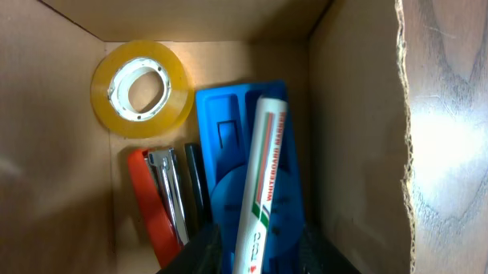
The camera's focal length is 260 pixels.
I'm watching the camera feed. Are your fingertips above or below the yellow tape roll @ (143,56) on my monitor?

Below.

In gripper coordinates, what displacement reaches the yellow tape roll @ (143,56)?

Left 0.065 m / up 0.053 m / forward 0.083 m.

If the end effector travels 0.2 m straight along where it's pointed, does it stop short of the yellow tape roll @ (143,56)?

No.

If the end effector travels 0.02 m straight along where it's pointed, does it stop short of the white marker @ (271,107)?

Yes.

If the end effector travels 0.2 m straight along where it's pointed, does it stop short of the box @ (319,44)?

No.

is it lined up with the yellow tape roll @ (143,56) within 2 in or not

No.

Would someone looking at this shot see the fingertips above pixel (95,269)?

Yes.

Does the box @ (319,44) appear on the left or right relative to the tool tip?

right

